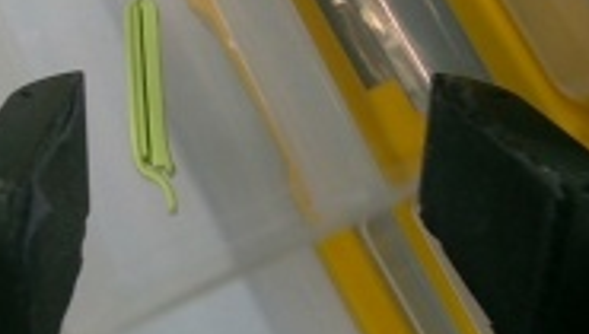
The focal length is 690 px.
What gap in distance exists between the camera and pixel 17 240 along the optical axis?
69mm

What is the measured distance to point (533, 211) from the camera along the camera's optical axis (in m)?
0.078

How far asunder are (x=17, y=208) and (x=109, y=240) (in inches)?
10.24

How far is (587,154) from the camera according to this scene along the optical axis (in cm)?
8.2

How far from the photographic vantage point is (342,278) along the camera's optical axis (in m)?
0.311

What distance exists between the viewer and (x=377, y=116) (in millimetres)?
225

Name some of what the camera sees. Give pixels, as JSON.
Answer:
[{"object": "thin lime-green clip", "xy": [144, 100]}]

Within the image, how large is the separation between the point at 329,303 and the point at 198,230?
0.069 m

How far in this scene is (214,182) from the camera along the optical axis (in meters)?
0.332

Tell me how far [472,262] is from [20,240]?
2.15 inches

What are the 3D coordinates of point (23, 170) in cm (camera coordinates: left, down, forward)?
(2.9, 0.0, 7.2)

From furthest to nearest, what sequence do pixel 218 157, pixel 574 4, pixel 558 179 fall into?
pixel 218 157 > pixel 574 4 > pixel 558 179

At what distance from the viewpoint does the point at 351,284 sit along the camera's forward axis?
0.311 meters

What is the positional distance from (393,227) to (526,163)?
6.05 inches

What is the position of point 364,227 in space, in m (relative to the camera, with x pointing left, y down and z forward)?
(-0.028, 0.024, 0.301)

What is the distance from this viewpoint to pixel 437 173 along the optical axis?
9.8 centimetres

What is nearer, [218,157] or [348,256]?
[348,256]

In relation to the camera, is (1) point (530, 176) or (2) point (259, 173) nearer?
(1) point (530, 176)
